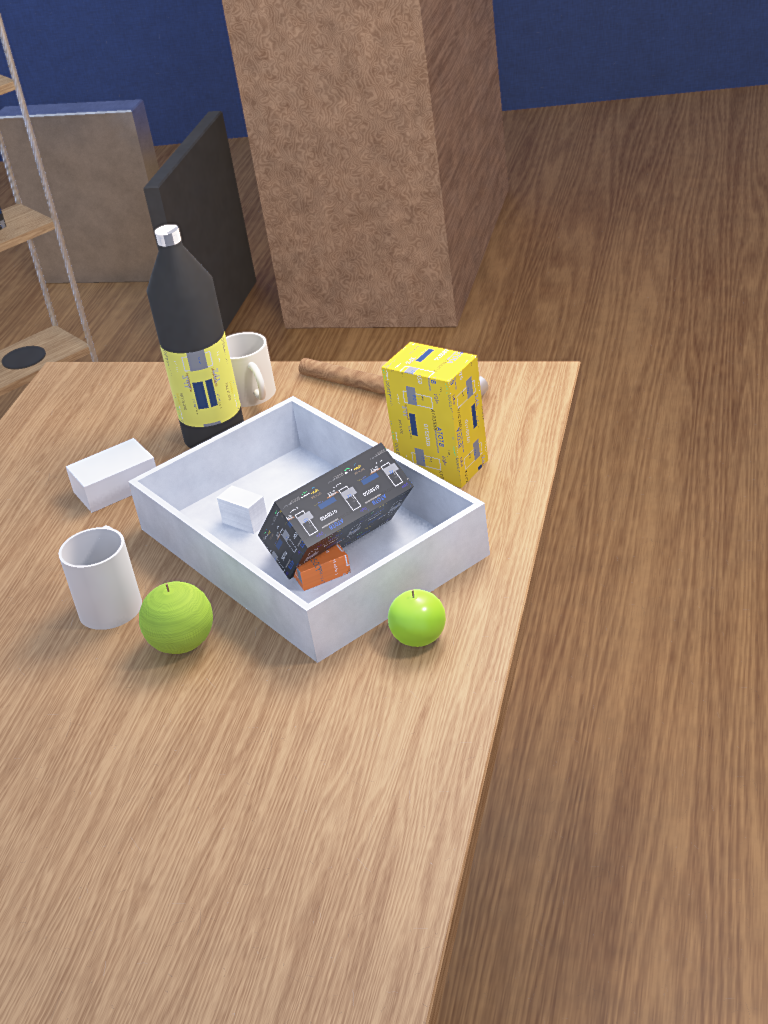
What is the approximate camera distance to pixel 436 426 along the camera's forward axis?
1796mm

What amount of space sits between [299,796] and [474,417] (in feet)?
1.94

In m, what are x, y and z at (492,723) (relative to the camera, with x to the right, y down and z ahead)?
(0.112, 0.217, 1.481)

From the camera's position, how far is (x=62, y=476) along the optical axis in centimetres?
198.2

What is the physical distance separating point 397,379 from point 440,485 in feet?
0.53

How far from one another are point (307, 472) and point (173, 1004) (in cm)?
81.4

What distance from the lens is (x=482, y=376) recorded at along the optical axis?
2.05 m

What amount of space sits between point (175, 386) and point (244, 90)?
1.84 meters

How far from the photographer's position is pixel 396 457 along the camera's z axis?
5.816 ft

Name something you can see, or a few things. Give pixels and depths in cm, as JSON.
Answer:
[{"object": "block", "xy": [242, 509], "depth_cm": 179.1}]

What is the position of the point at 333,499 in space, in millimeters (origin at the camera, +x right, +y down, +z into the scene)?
(-59, -14, 1671)

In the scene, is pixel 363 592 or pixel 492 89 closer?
pixel 363 592

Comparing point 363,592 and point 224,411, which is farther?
point 224,411

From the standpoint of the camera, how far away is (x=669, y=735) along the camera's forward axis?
251.5 centimetres

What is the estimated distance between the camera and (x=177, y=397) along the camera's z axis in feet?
6.40

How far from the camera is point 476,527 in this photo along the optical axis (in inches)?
66.03

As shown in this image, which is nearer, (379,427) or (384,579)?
(384,579)

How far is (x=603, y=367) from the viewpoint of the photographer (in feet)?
11.67
